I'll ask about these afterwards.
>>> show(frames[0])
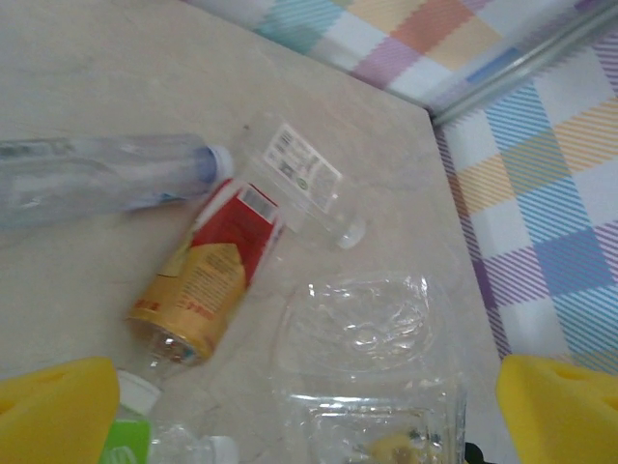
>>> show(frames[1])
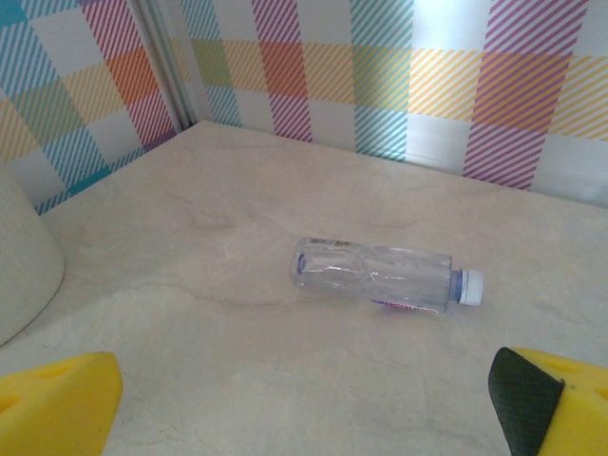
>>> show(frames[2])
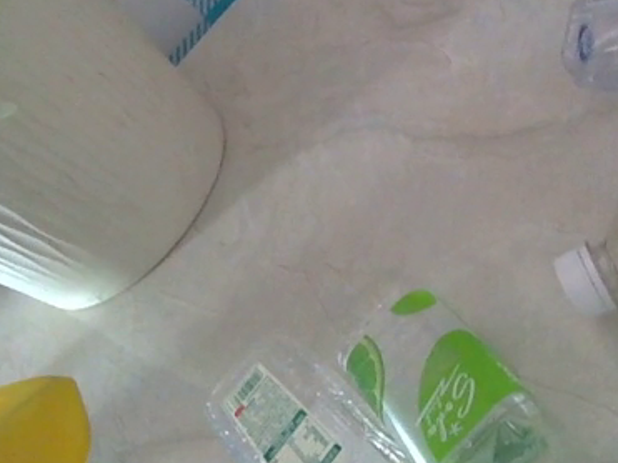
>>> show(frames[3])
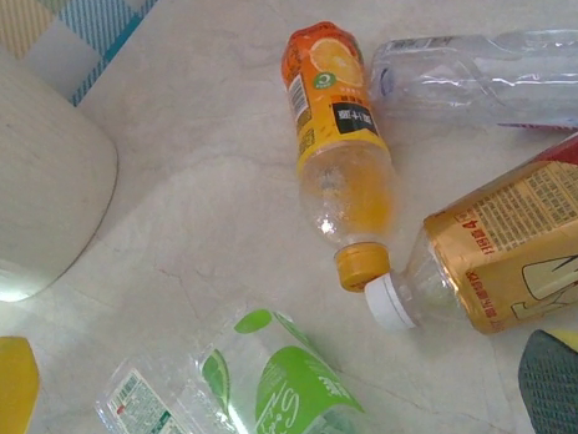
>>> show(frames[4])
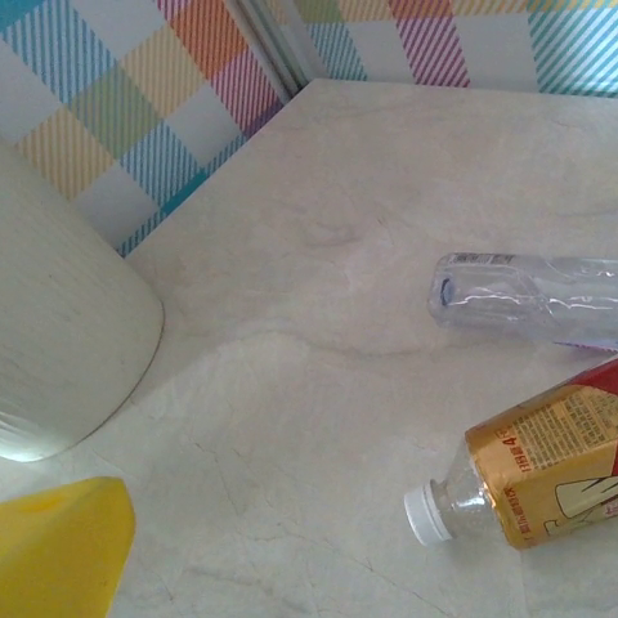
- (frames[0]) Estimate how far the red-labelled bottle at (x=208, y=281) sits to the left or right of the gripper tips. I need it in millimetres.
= left: 66
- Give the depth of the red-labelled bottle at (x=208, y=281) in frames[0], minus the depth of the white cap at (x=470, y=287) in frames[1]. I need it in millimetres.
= -72
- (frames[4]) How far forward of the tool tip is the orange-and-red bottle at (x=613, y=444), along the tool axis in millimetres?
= 112
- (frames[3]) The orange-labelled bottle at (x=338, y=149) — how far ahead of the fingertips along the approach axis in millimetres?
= 212
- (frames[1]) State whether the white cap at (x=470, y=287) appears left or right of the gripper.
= right
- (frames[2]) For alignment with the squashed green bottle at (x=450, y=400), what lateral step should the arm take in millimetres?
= right: 18
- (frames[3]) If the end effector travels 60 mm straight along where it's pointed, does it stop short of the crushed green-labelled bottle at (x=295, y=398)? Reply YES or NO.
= YES
